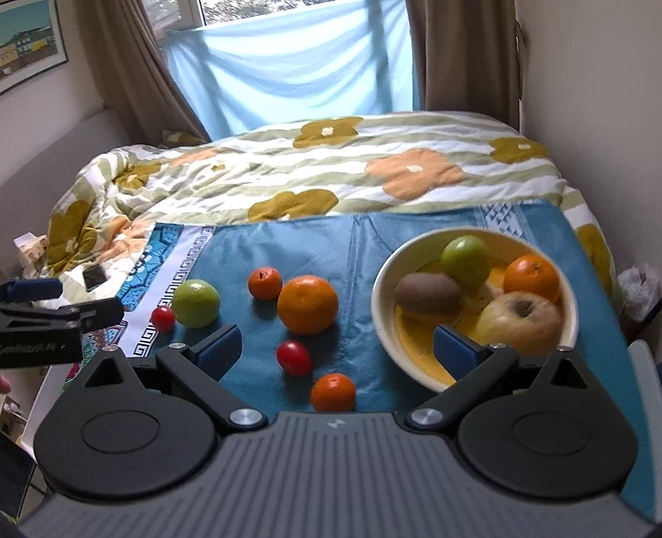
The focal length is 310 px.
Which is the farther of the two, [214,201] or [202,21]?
[202,21]

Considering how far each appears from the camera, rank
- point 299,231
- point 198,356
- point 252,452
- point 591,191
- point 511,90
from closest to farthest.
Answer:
point 252,452 < point 198,356 < point 299,231 < point 591,191 < point 511,90

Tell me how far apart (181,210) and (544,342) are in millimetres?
1045

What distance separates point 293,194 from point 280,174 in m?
0.18

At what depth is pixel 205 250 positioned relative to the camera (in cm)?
42.8

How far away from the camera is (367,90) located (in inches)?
56.38

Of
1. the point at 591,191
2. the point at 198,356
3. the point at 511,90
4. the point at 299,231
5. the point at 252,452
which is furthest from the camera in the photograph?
the point at 511,90

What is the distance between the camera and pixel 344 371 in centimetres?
25.8

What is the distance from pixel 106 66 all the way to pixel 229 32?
771 mm

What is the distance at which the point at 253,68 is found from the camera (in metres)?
1.37

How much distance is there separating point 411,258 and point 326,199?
527 millimetres

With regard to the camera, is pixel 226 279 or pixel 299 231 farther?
pixel 299 231

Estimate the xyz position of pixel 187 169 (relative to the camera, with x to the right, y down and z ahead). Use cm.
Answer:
(-58.5, -33.9, 109.6)

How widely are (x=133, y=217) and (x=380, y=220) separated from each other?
3.282 ft

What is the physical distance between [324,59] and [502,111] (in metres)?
0.92

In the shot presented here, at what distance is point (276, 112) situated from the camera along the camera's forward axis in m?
1.53

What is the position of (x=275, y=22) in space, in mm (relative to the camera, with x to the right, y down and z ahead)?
(-297, -1168, 1202)

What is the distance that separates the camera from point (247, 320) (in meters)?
0.32

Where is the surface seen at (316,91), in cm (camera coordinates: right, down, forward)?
(-9.6, -85.0, 144.6)

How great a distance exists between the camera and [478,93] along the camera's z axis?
1211mm

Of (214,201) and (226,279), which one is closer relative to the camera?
(226,279)

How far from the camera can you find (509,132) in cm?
99.8

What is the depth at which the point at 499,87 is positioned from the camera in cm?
115.0
